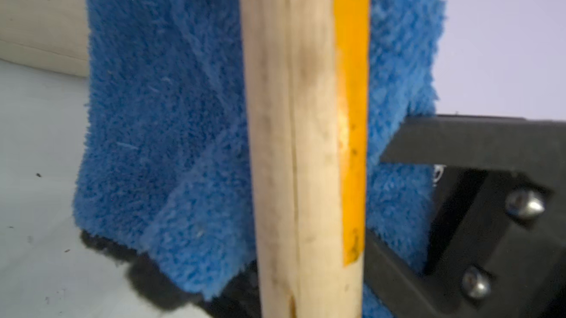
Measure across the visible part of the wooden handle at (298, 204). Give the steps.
True span ≈ 2.4 cm
Edges: (253, 204), (364, 204)
Span in the image = 364 - 253 = 111 px
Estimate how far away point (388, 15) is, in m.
0.06
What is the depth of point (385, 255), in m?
0.08
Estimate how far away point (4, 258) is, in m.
0.15
